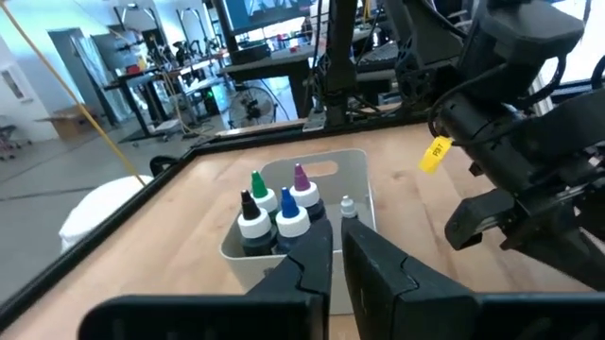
the white cap at (255, 227) left/right of gripper: left
forward distance from the jaw tips along the approach axis to the white cap at (255, 227): 136 mm
